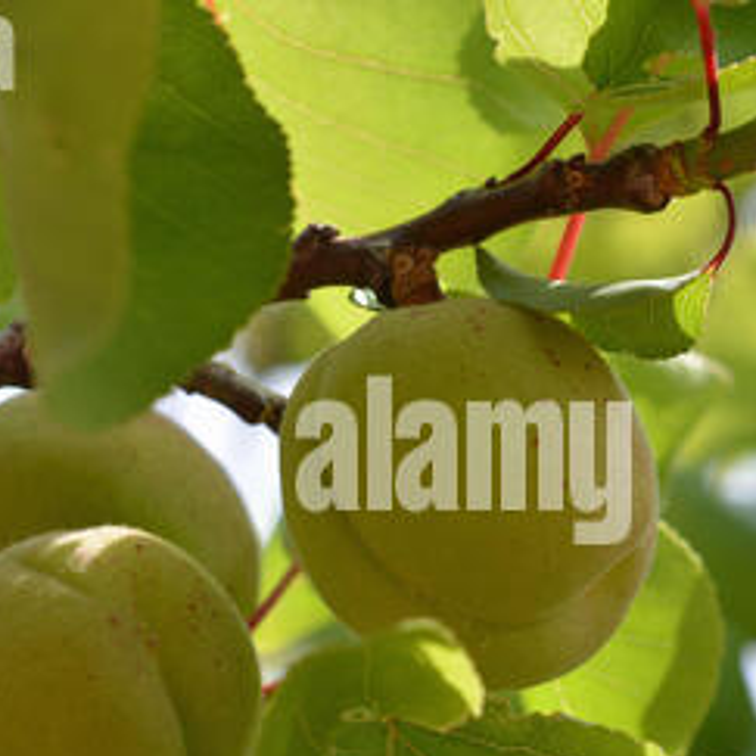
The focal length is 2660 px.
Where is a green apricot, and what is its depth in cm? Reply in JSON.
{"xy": [471, 549], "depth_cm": 28.7}
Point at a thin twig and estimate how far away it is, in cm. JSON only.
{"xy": [533, 200], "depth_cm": 30.2}
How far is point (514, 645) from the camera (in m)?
0.302
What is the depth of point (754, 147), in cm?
29.4
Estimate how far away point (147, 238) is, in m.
0.273
